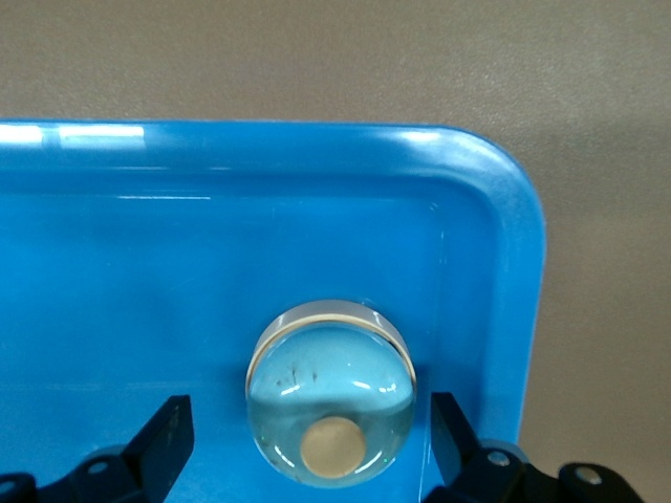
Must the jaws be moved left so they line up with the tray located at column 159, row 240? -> Yes
